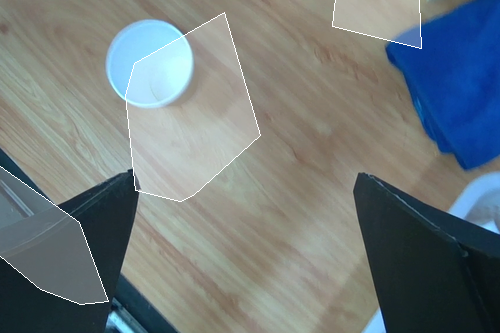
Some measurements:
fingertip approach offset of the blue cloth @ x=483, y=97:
206 mm
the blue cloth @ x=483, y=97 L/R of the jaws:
right
